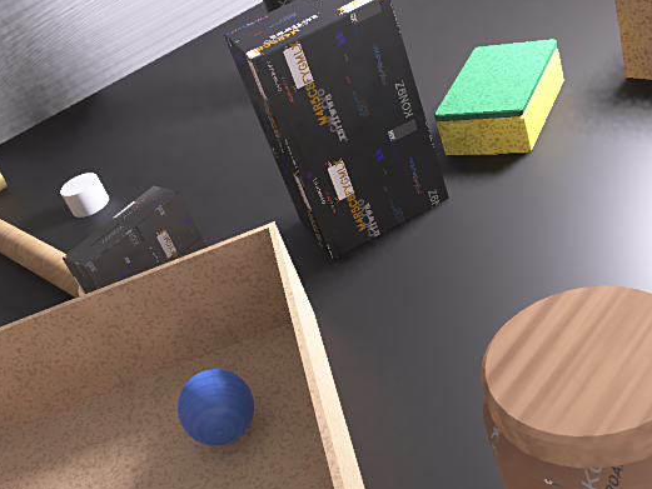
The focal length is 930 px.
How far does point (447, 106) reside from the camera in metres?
0.683

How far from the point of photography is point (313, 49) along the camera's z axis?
1.861 ft

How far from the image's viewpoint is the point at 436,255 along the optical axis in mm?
606

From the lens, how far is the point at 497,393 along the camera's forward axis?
31.3 cm

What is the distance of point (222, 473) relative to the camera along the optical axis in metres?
0.505

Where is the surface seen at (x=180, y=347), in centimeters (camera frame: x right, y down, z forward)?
(-9.2, 6.5, 58.8)

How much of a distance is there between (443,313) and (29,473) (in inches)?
10.56

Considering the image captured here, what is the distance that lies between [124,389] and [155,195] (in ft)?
0.440

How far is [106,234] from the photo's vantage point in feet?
2.012

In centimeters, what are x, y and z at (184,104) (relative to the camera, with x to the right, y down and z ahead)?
(-14.3, -14.2, 94.5)

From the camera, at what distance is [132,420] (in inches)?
22.27

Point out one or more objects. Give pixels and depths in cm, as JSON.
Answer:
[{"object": "jar", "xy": [613, 442], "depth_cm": 28.3}, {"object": "ball", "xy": [215, 407], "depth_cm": 49.6}, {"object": "sponge", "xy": [501, 99], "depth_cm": 66.6}]

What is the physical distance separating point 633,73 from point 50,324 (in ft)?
1.507

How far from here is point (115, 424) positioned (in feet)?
1.863
